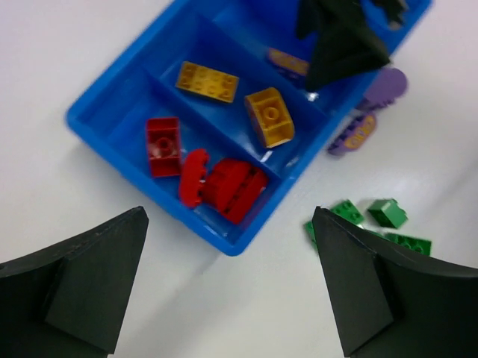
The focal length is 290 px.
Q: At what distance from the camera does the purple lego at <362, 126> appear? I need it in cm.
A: 34.2 cm
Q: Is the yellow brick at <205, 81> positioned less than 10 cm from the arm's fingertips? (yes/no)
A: No
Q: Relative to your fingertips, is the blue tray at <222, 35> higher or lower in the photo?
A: Higher
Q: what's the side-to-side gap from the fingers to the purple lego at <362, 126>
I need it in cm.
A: Right 15.0 cm
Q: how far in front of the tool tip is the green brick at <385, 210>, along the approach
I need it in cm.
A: 10.6 cm
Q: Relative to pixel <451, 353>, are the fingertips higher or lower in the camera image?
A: Higher
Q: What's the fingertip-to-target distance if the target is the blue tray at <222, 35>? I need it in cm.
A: 23.1 cm
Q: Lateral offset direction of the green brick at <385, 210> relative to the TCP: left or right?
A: Right
